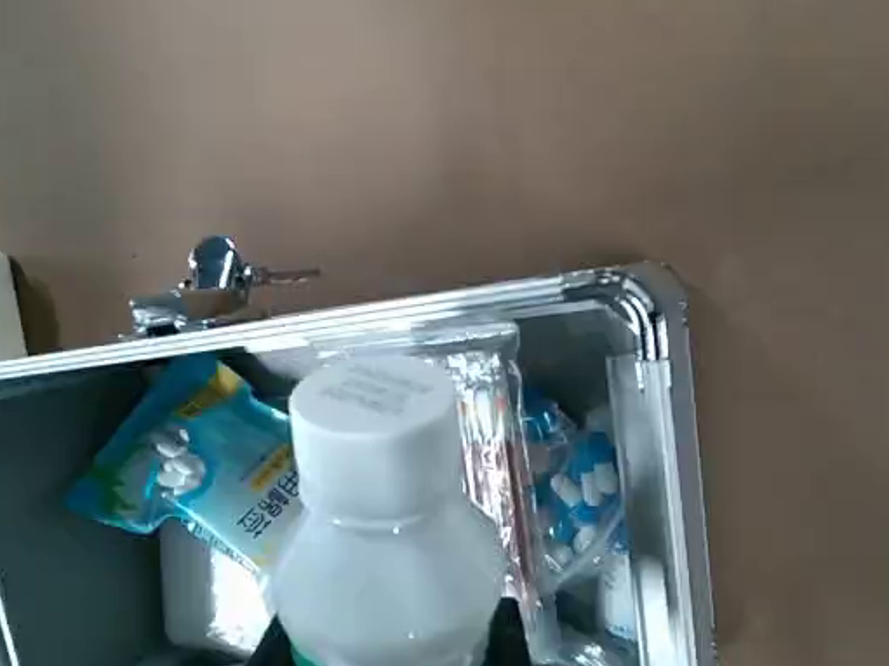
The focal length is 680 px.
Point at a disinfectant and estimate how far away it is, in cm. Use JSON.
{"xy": [390, 569], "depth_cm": 11.1}
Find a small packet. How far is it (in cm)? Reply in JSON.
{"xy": [200, 456], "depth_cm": 27.4}
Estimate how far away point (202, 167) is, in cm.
30.4
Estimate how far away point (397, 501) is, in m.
0.109
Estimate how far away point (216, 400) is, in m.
0.292
